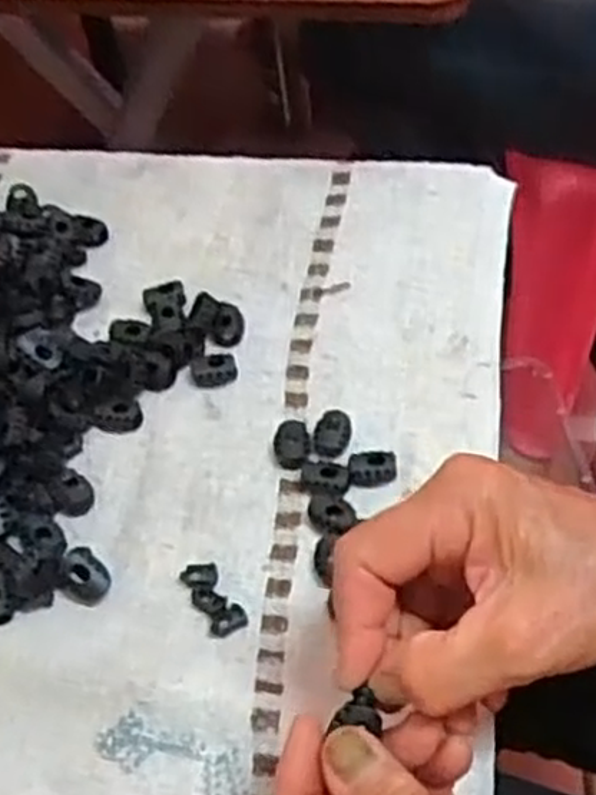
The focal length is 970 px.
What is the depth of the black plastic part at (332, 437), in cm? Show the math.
Edge pixels: (332, 410), (332, 459)
Physical size ≈ 2.3 cm
Apparent size = 459 − 410 = 49 px
Depth = focal length × physical size / apparent size = 970 × 2.3 / 49 = 45.5 cm
